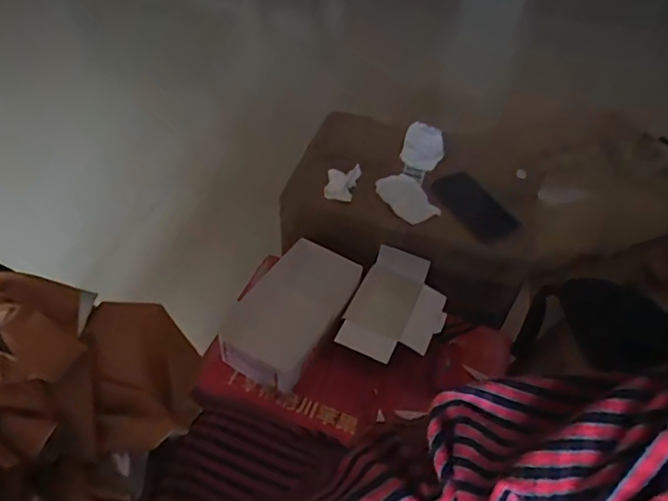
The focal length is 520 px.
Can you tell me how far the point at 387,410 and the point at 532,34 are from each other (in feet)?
1.817

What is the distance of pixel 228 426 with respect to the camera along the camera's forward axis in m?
0.473

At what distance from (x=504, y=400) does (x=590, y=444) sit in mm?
69

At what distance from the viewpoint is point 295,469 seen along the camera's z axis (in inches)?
18.06

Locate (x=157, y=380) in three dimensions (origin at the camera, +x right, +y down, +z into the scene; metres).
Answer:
(-0.159, 0.118, 0.467)

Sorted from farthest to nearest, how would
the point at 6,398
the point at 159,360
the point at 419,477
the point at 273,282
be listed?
the point at 273,282
the point at 159,360
the point at 6,398
the point at 419,477

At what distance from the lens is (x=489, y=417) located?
0.312m

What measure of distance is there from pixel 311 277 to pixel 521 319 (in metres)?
0.369

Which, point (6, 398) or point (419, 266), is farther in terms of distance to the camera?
point (419, 266)

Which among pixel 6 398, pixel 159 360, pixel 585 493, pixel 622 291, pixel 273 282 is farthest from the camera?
pixel 273 282

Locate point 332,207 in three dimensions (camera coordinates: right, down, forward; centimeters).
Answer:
(-0.2, -7.2, 87.3)

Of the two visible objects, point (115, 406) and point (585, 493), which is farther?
point (115, 406)

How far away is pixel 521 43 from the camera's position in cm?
64.9

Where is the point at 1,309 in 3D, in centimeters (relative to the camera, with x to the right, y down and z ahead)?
(-28.0, 4.9, 43.1)

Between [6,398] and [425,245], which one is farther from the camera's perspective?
[425,245]

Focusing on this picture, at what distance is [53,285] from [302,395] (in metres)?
0.440

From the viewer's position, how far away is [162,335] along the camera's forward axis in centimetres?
48.8

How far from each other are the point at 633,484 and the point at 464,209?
728 mm

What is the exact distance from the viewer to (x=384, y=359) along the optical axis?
2.605ft

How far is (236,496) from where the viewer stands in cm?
45.0

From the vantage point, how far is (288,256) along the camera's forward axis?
91.7cm

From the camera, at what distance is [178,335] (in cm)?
50.0

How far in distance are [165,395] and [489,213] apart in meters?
0.653
